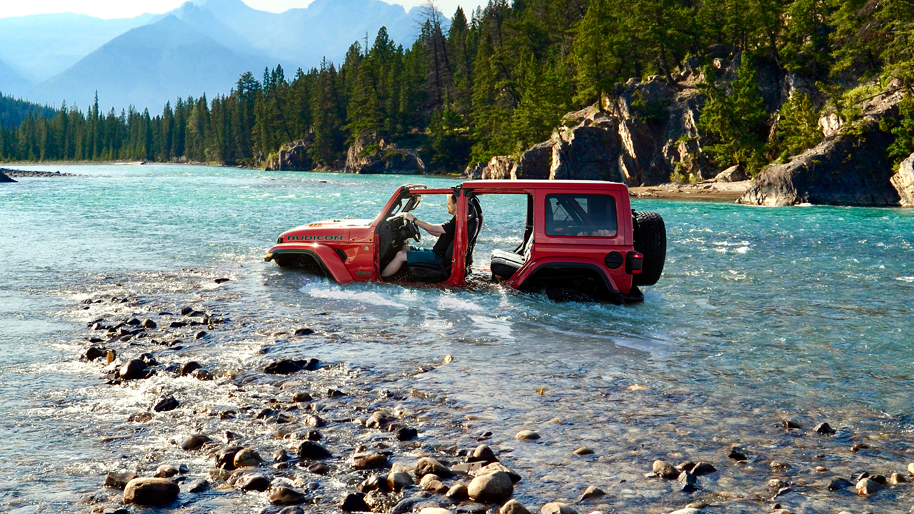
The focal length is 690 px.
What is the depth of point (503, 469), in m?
4.836
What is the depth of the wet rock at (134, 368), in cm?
726.2
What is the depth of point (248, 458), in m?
5.012
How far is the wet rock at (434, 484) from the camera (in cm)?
469.9
